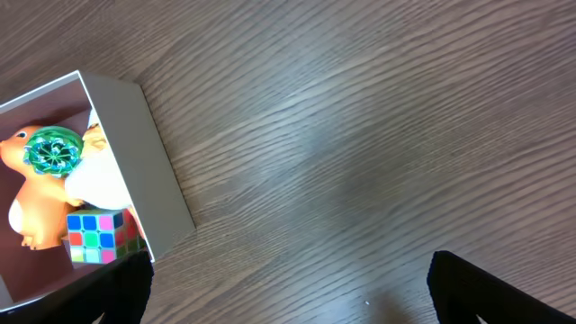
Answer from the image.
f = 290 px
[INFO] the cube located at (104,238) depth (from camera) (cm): 32
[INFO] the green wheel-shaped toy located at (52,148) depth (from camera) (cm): 30
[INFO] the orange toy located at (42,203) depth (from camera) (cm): 32
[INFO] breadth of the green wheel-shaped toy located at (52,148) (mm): 58
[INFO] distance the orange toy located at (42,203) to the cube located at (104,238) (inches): 3
